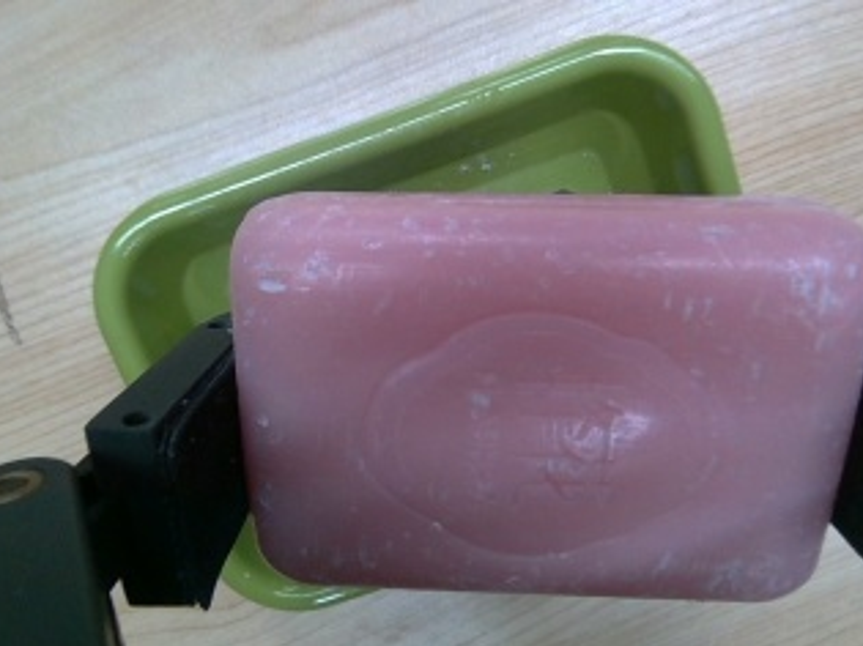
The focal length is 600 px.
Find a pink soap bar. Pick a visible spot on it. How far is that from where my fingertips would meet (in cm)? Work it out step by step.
Where the fingertips would meet: at (513, 339), depth ≈ 11.2 cm
Pink soap bar: at (552, 373), depth ≈ 6.3 cm
Forward = object depth − fingertip depth = 6.3 − 11.2 = -4.9 cm
Right of the fingertips ≈ 0.0 cm
Down from the fingertips ≈ 0.3 cm
Straight-line distance = √(forward² + right² + down²) = √((-4.9)² + 0.0² + 0.3²) = 4.9 cm
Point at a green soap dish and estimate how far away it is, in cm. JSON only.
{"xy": [590, 121], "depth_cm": 13.1}
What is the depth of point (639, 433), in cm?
6.5
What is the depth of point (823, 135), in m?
0.148
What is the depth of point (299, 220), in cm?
6.3
